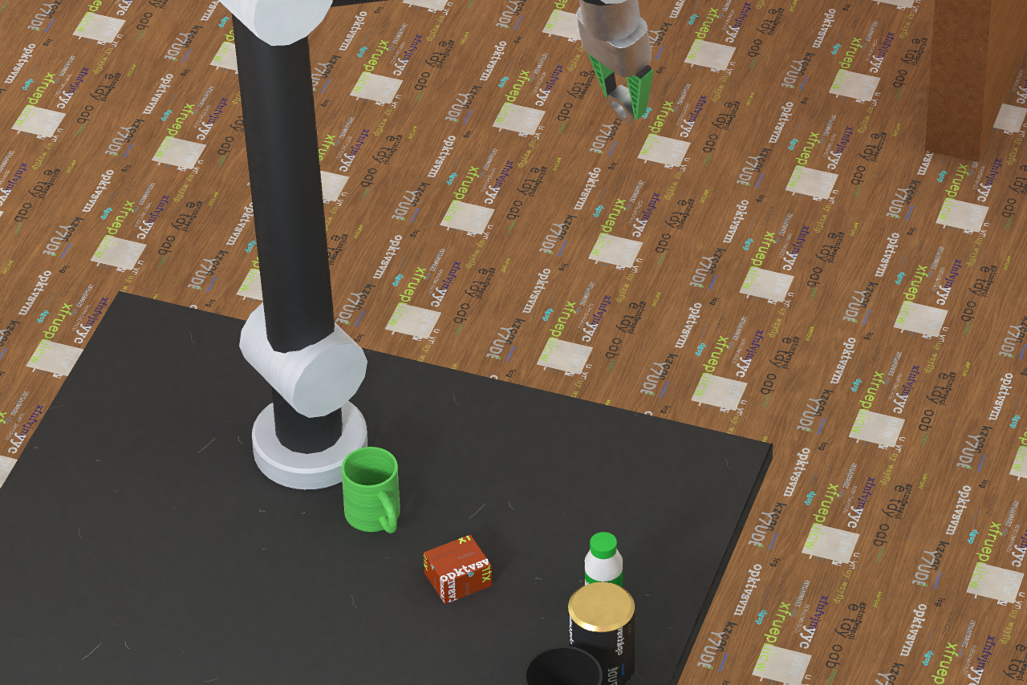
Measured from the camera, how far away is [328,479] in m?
4.91

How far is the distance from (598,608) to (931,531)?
1521 millimetres

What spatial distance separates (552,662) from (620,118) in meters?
0.72

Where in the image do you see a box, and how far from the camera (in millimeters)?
(457, 569), 4778 millimeters

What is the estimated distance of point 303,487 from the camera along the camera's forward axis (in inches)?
193.54

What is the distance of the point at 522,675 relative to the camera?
471.0cm

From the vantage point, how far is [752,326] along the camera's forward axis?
6.38 metres

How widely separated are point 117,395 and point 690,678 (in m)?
1.18

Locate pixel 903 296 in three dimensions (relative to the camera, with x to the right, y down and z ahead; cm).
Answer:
(59.9, -7.1, 641.6)

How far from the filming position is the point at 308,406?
4.83 m

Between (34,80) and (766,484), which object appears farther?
(34,80)

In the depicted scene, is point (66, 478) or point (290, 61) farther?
point (66, 478)

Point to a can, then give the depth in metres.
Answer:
(604, 629), 4.614 metres

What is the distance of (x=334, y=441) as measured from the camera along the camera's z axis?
4.92 metres

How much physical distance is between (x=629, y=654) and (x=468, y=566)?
0.23 meters

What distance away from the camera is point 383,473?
4.89m

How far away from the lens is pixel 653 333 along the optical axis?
6.37 metres

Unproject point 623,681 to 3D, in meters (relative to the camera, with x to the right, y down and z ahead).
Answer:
(0.123, 0.381, 4.685)

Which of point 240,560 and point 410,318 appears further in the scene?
point 410,318
